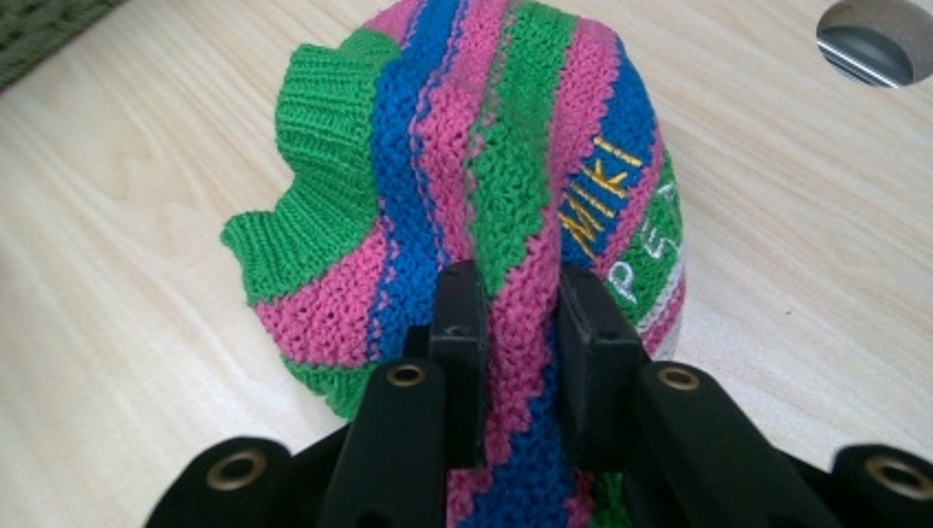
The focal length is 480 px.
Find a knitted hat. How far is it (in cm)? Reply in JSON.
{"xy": [518, 207], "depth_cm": 9.0}
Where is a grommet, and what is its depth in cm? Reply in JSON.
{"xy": [874, 38], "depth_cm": 21.4}
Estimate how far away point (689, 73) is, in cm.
20.8
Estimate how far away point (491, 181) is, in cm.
9.2
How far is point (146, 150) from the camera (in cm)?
23.0
